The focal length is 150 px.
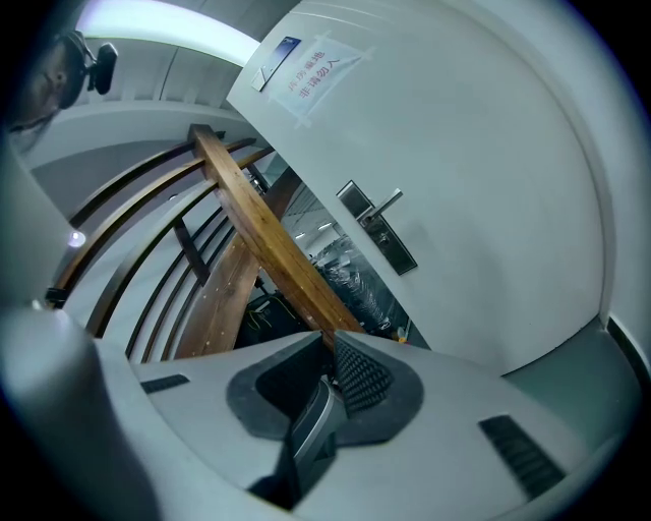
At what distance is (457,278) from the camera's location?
0.404 meters

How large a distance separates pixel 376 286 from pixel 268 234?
104.6cm

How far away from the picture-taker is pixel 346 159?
0.428 meters

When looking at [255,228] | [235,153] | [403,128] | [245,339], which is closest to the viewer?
[403,128]

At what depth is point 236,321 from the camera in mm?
557

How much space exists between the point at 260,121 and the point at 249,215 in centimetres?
42.5

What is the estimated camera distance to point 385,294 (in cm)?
136.0

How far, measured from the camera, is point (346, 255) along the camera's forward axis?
51.29 inches

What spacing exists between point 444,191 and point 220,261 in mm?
889

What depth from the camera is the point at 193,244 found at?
1612mm

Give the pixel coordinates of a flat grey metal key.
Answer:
(311, 421)

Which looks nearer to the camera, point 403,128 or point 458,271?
point 403,128

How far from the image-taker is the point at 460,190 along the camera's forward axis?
1.050ft

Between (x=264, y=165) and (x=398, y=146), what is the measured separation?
310.4cm

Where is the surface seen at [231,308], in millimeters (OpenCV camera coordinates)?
(-400, 208, 567)

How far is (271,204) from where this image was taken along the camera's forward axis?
104.9 centimetres

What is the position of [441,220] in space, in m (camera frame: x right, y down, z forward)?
(0.328, -0.111, 0.374)

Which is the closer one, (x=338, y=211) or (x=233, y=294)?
(x=338, y=211)
